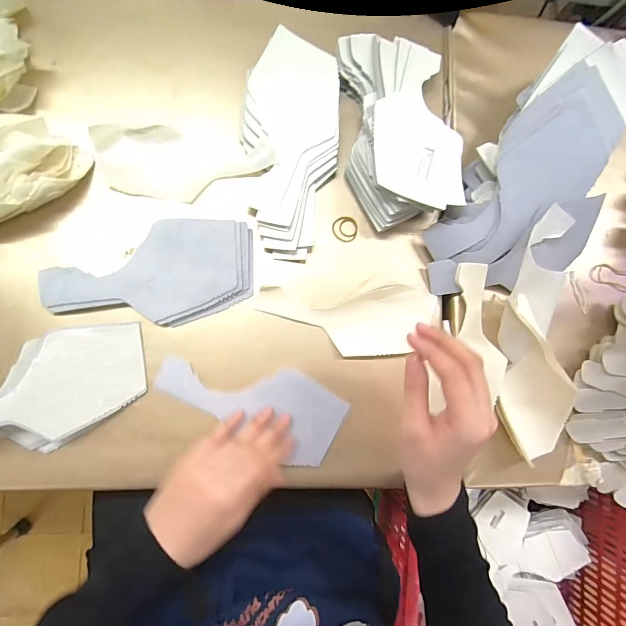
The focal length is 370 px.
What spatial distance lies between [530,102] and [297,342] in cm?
32.2

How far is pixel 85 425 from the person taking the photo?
34.1 centimetres

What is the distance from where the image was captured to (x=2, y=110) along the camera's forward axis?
1.154 feet

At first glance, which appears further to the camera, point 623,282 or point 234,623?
point 623,282

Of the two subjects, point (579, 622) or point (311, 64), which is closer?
point (311, 64)

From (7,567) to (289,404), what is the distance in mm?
1044

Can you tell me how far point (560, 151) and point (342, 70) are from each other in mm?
226

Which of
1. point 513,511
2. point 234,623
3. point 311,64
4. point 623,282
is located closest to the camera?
point 234,623

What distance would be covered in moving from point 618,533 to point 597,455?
0.413 meters

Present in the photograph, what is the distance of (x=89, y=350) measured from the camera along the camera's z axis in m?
0.344

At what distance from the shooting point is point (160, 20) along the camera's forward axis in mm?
386

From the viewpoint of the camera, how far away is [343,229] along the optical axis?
15.52 inches

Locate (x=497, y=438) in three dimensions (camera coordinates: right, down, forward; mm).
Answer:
(187, 126, 378)

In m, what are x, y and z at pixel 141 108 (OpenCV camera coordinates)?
(-0.170, -0.203, 0.371)

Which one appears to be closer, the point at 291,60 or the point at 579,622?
the point at 291,60

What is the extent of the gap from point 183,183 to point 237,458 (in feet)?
0.882

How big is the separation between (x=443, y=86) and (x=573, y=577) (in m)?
0.897

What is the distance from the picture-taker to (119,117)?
366mm

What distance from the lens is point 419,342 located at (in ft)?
0.912

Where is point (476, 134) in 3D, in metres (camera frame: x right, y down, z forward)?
(0.180, -0.196, 0.411)

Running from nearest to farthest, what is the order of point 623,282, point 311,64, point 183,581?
1. point 183,581
2. point 311,64
3. point 623,282

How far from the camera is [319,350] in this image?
1.258 feet

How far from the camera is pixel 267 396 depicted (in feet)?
1.220
